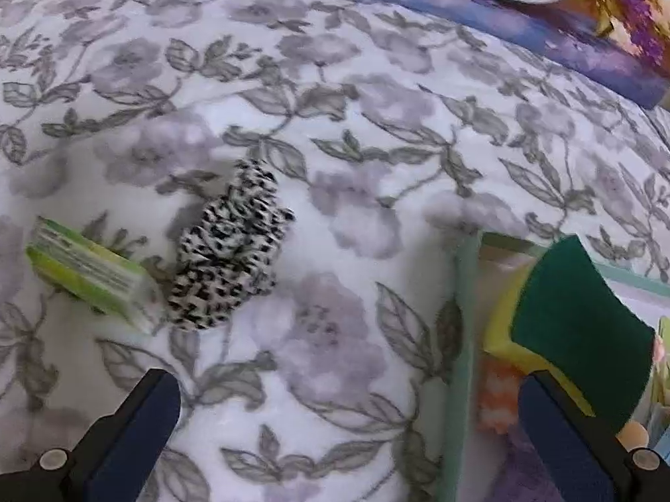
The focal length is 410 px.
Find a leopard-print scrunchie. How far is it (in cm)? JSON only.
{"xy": [229, 247], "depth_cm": 19.2}
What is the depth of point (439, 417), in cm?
20.2
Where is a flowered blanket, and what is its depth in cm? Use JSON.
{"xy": [282, 81], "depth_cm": 27.6}
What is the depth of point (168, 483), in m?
0.162
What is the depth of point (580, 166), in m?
0.307
